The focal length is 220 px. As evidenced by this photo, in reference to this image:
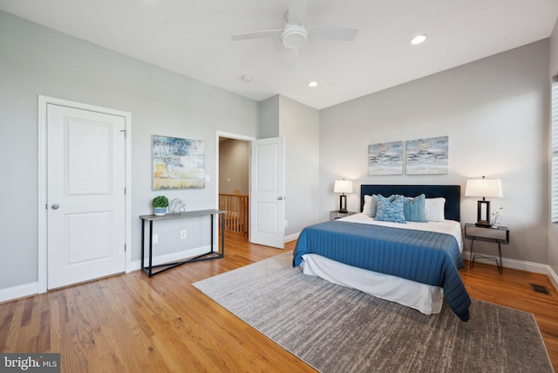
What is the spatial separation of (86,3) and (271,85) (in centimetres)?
253

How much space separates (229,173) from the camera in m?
7.57

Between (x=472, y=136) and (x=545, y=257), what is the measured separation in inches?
72.7

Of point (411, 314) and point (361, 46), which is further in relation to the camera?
point (361, 46)

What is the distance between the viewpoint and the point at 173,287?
2645 mm

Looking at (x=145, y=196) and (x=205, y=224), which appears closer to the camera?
(x=145, y=196)

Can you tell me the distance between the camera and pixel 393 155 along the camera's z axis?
419cm

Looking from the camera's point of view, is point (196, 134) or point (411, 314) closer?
point (411, 314)

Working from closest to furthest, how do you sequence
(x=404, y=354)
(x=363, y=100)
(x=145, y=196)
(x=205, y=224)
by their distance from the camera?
(x=404, y=354)
(x=145, y=196)
(x=205, y=224)
(x=363, y=100)

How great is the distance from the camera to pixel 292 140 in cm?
475

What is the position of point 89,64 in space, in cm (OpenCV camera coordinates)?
(-236, -152, 276)

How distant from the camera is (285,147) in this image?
4.42 meters

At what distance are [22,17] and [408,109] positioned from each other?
5362mm

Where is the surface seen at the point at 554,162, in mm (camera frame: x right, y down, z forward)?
(3388, -300, 2723)

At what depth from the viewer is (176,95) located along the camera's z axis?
352 cm

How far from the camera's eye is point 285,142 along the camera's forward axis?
443 cm

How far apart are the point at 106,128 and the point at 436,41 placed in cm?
437

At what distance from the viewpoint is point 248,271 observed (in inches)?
123

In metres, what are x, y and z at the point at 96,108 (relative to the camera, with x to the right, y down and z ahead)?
(-2.30, -0.98, 2.80)

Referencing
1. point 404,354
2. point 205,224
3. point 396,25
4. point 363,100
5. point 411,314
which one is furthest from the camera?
point 363,100

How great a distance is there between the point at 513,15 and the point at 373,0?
1.67 m

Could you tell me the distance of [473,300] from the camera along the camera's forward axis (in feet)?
7.68

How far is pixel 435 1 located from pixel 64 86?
4.12m
